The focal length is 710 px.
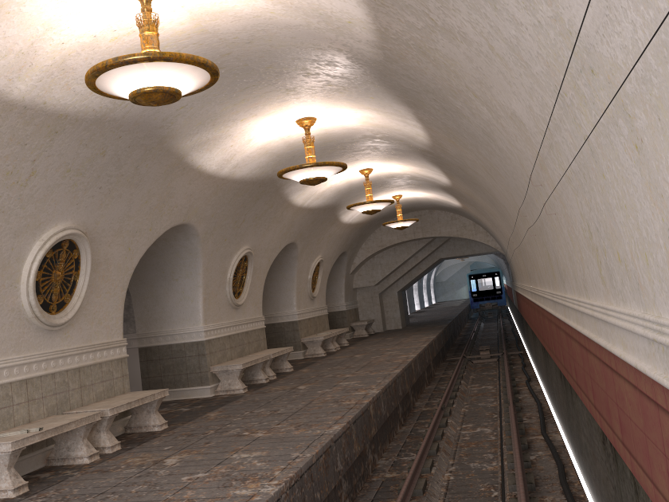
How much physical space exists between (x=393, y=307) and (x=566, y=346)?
19623 mm

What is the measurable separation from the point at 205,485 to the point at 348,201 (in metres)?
12.4

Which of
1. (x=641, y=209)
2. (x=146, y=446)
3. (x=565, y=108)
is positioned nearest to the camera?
(x=641, y=209)

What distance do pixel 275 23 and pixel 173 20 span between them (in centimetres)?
90

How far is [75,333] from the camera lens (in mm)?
8502

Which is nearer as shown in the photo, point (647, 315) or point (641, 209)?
point (641, 209)

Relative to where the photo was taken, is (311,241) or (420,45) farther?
(311,241)

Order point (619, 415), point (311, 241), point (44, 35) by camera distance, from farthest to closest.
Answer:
point (311, 241) → point (44, 35) → point (619, 415)

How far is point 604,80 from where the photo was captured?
7.67 feet

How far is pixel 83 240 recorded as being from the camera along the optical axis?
8.25 meters

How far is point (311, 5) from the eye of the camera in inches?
222

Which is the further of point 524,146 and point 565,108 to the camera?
point 524,146

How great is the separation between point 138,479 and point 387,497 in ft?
11.0

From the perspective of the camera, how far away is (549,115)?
142 inches

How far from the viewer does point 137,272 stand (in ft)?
40.3

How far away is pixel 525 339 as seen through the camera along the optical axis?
80.1 feet

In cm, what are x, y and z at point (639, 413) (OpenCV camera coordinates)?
(147, 78, 348)

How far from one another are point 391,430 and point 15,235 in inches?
280

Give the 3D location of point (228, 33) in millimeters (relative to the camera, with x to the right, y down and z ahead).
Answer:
(-988, -2032, 6551)

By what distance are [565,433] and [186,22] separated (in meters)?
8.13

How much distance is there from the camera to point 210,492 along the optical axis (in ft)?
18.8

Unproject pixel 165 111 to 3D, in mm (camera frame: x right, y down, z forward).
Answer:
(-1932, -1586, 7969)

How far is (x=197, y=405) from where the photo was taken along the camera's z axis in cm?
1126
